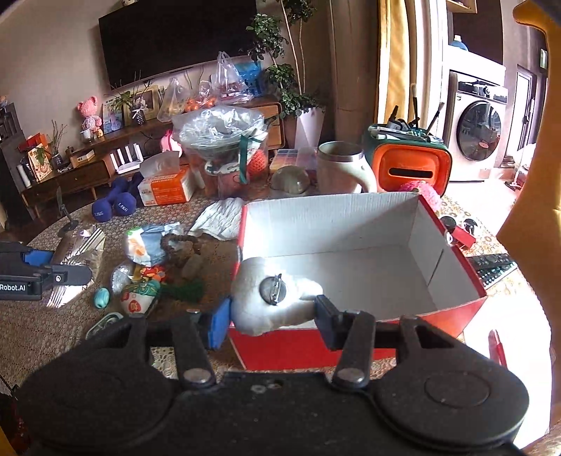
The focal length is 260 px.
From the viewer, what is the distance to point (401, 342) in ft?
0.241

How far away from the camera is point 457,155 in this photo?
1454mm

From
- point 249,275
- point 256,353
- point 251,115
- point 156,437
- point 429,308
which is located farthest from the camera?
point 251,115

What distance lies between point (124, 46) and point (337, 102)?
164.3 centimetres

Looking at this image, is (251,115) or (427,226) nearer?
(427,226)

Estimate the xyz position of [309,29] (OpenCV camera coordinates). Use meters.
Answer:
(0.230, -1.416, 1.336)

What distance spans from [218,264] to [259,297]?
0.325 meters

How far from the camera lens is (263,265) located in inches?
5.65

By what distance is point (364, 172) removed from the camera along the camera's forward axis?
0.427 meters

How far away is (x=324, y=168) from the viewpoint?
45.9 centimetres

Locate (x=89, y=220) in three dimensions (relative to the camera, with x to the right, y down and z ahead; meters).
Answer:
(-0.547, -0.054, 0.625)

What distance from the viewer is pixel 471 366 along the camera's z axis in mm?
49

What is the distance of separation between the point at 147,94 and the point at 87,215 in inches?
59.10

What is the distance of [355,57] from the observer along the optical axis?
1.284 metres

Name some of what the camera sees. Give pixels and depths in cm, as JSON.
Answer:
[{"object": "metal pin", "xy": [274, 298], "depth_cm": 12.7}, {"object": "orange case", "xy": [410, 168], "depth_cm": 47.2}, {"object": "red box", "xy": [292, 349], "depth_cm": 24.4}, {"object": "mug", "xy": [342, 168], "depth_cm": 43.5}]

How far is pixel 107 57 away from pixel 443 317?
2.335 m

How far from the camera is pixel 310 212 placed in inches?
15.33

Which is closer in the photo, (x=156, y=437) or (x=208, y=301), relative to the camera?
(x=156, y=437)
